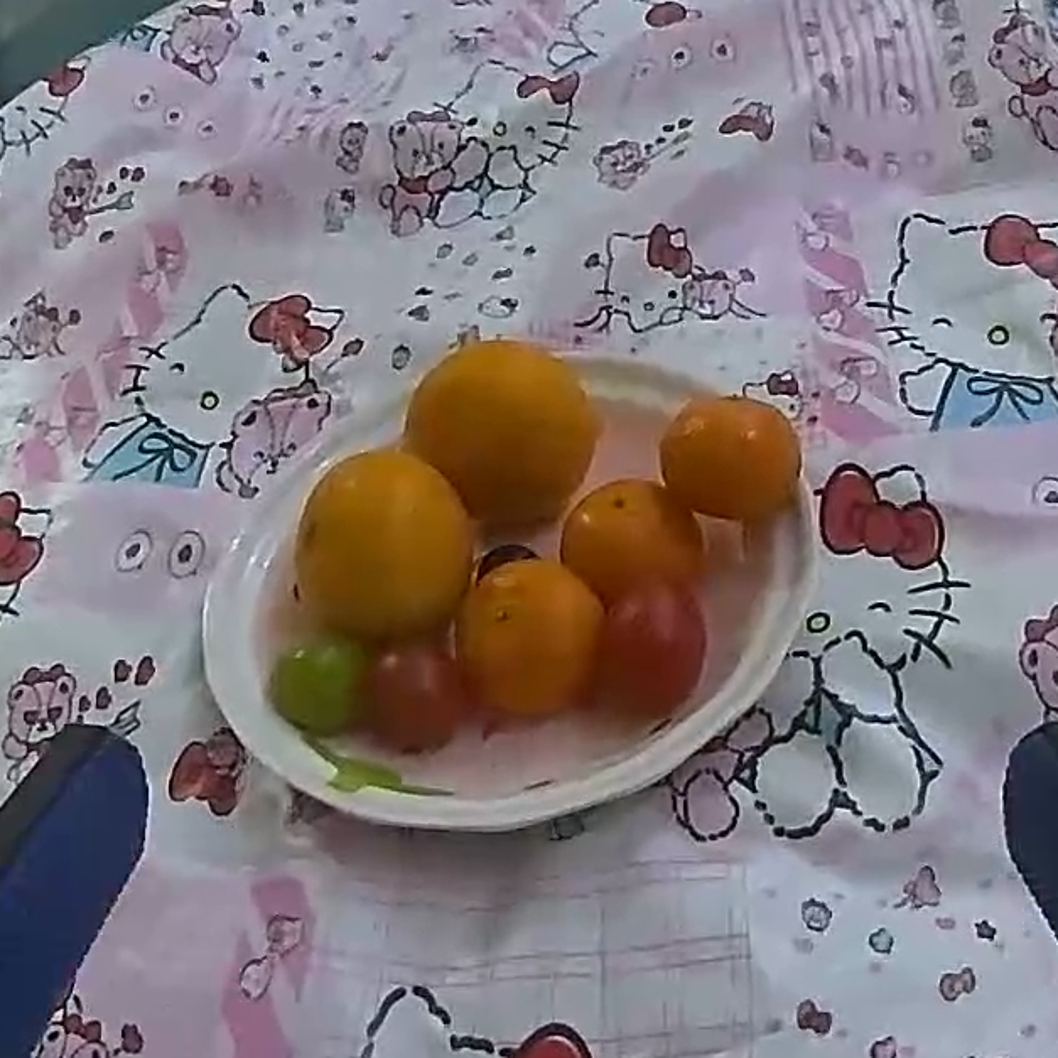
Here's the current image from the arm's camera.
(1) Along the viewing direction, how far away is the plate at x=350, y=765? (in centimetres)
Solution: 28.8 centimetres
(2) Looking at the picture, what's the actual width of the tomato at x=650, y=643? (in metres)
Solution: 0.030 metres
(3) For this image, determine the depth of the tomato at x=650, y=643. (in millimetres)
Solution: 290 millimetres
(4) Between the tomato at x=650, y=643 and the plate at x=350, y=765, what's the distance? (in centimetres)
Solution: 9.4 centimetres
